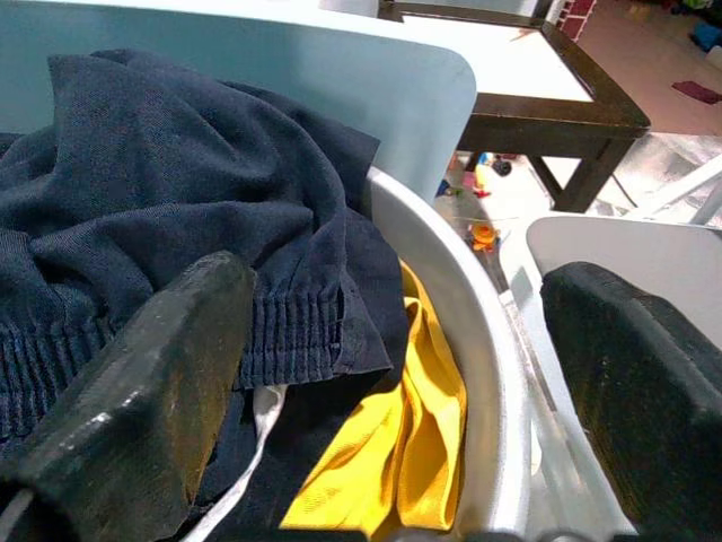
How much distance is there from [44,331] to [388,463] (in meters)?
0.154

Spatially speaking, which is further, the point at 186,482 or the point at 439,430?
the point at 439,430

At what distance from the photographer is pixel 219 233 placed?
0.475 ft

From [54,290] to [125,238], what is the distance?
0.95 inches

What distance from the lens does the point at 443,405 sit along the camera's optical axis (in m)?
0.222

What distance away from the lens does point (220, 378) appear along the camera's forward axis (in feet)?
0.280

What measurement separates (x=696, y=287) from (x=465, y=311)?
0.420m

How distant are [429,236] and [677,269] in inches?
16.51

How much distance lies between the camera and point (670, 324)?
2.80 inches

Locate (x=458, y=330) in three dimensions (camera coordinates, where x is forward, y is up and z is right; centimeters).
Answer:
(25.2, -3.6, 5.4)

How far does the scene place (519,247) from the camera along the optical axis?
1.641 feet

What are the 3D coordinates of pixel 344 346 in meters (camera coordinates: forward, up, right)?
(0.157, -0.028, -0.005)

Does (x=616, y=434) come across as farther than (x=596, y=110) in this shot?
No

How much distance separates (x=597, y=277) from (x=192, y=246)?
0.364ft

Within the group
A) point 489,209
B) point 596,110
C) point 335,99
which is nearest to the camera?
point 335,99

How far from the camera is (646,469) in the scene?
0.069 meters

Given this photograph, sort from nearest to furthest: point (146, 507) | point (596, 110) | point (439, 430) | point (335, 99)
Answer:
1. point (146, 507)
2. point (439, 430)
3. point (335, 99)
4. point (596, 110)

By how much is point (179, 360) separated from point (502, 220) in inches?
45.71

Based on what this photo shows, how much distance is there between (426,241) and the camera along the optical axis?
0.277 metres

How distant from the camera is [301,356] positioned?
0.152 metres

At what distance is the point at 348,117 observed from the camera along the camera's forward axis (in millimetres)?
329

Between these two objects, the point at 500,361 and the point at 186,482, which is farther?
the point at 500,361

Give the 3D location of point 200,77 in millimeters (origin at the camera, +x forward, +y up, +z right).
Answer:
(174, 71, -61)
